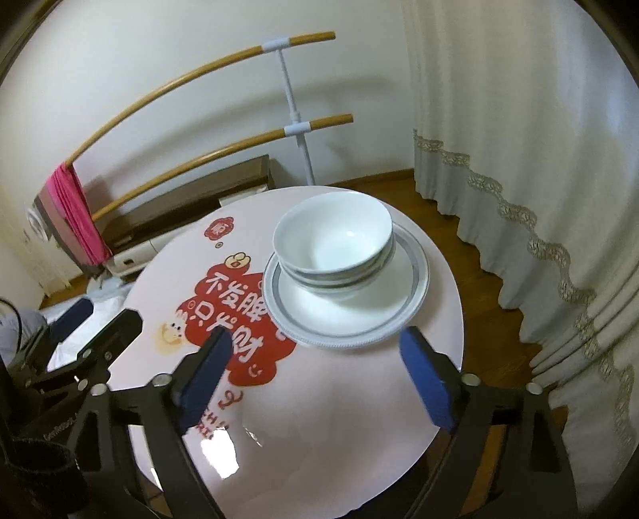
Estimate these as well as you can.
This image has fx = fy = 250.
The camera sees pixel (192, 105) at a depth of 109.5 centimeters.
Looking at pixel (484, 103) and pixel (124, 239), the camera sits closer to pixel (484, 103).
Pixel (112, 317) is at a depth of 64.2 centimeters.
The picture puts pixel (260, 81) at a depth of 107.5 centimeters.
